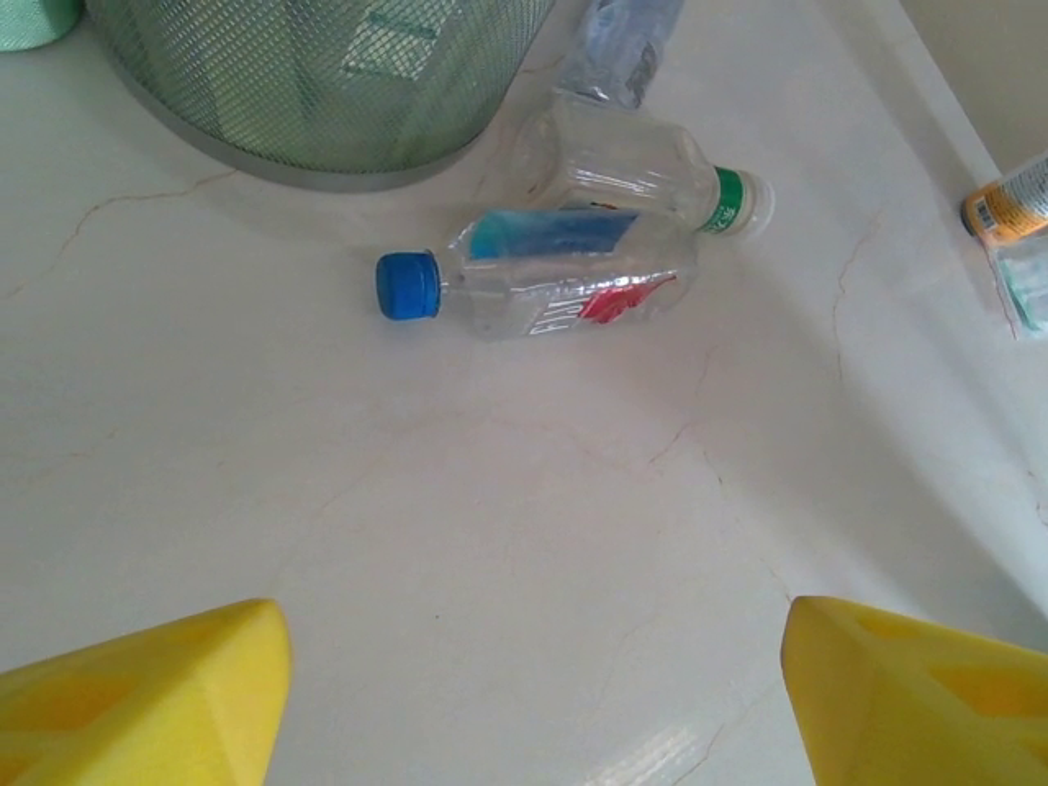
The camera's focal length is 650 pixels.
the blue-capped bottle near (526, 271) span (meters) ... 0.16
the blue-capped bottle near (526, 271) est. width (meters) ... 0.06
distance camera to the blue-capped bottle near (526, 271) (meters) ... 0.29
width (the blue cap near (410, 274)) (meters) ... 0.03
